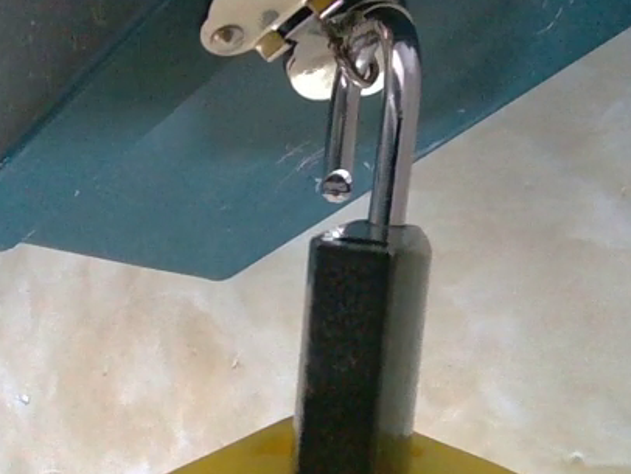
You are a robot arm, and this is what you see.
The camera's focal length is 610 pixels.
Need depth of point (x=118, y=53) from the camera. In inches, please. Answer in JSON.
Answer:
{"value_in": 3.4}
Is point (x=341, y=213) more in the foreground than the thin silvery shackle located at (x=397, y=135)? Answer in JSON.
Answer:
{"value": false}
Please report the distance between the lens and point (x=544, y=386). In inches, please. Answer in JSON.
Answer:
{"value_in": 4.4}
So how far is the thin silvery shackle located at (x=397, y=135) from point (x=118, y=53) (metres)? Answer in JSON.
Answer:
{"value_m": 0.042}
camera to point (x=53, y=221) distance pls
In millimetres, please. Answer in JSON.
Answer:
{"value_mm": 123}
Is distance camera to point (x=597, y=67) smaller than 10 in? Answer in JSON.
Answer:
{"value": true}
